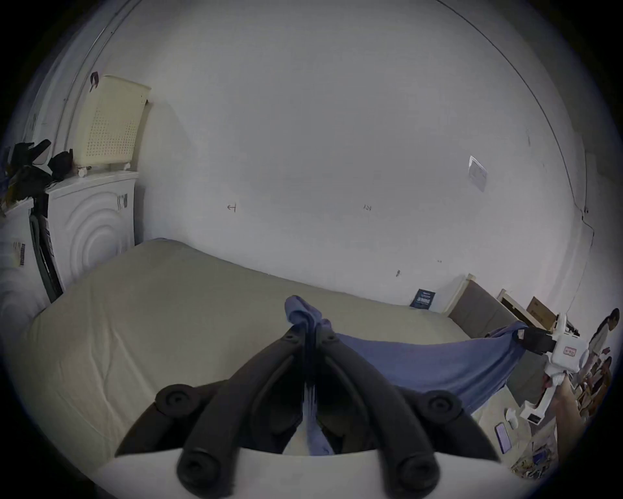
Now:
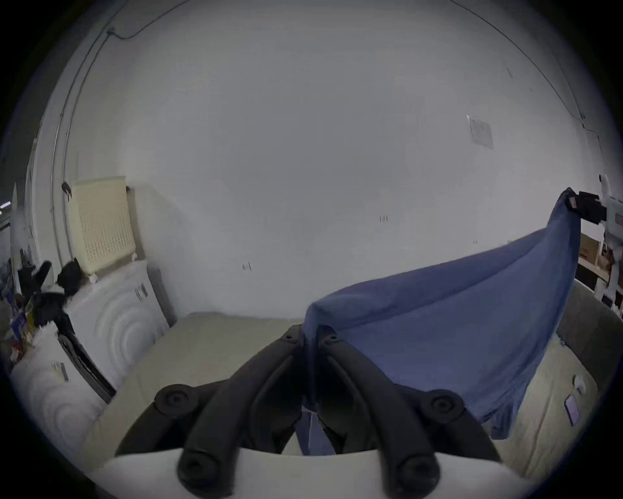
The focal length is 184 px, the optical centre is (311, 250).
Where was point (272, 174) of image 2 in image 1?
[288, 135]
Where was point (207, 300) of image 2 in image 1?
[181, 229]
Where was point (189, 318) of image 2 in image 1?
[156, 242]
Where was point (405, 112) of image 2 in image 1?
[420, 132]
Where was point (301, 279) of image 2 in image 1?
[276, 235]
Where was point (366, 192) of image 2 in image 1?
[360, 181]
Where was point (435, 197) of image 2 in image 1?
[416, 209]
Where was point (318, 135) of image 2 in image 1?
[340, 119]
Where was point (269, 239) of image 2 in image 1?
[262, 189]
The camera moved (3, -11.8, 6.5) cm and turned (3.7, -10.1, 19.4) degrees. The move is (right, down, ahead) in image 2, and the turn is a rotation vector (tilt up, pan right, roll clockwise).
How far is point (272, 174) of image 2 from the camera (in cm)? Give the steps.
In image 1: (288, 135)
Lens distortion: too large to triangulate
Depth ~ 72.4 cm
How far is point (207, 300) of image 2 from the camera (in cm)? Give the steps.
In image 1: (181, 229)
Lens distortion: too large to triangulate
Depth ~ 91.6 cm
